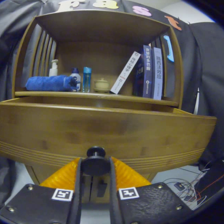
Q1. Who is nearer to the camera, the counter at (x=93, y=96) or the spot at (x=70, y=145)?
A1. spot at (x=70, y=145)

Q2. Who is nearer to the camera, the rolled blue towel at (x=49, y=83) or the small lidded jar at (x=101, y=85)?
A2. rolled blue towel

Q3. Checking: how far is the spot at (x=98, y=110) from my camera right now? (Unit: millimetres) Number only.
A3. 146

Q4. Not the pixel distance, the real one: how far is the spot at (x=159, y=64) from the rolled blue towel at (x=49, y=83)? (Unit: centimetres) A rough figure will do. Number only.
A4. 41

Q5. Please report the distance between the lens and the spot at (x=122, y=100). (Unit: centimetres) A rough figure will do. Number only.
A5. 31

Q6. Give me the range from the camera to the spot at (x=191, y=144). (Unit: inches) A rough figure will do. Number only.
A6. 7

